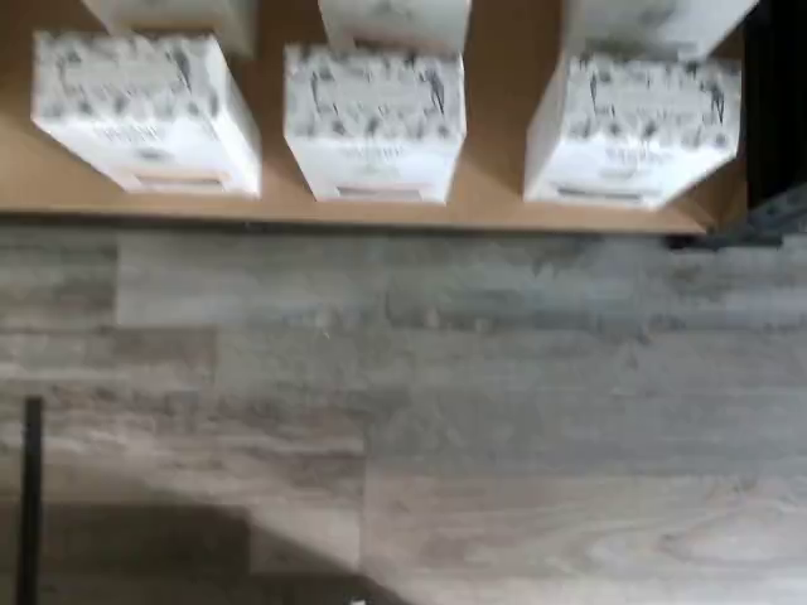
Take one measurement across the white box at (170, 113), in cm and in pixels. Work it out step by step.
Real size ≈ 16.1 cm
Endpoints: (33, 108), (250, 116)
Size in the image = √((250 - 33)² + (116 - 108)²) = 217 px
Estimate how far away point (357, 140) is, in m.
0.52
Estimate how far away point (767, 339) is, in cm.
75.8
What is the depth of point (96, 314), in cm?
74.6
